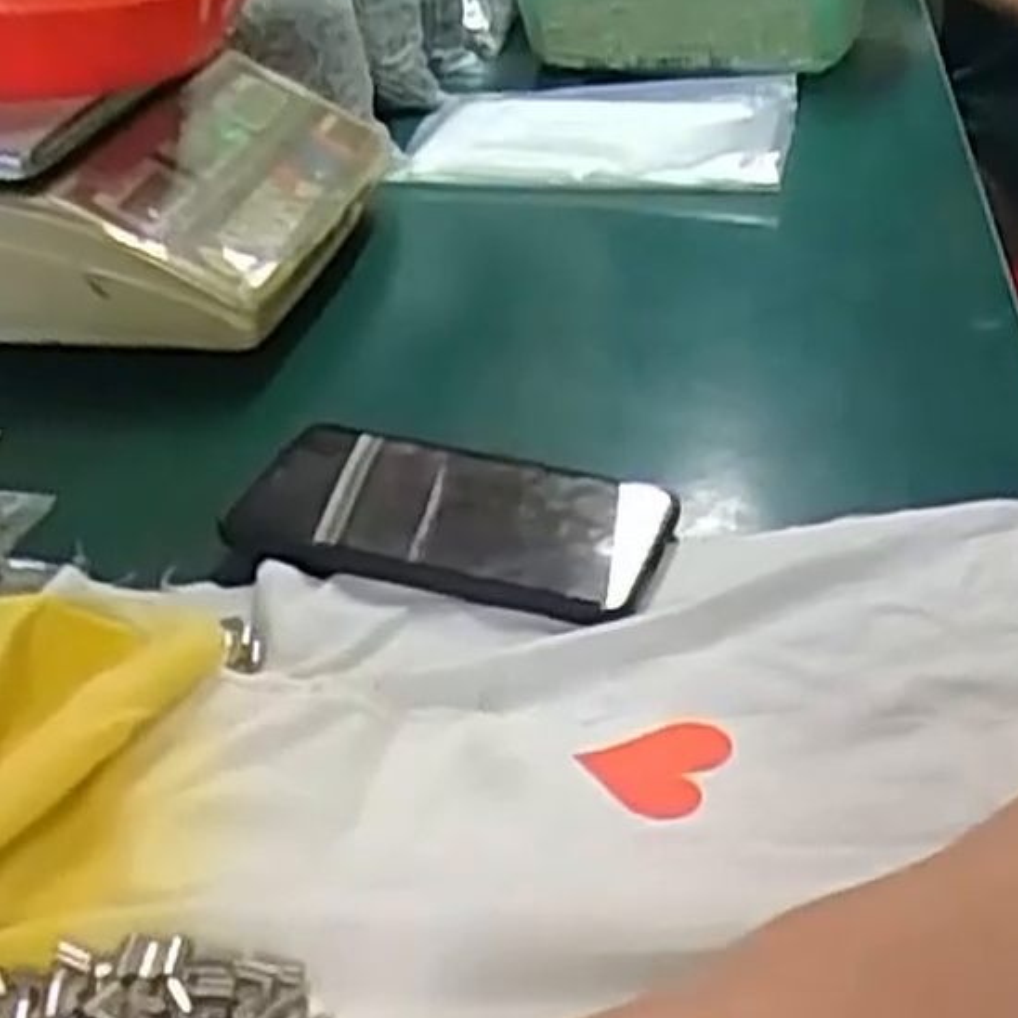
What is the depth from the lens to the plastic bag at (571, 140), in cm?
97.8
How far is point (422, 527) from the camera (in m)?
0.545
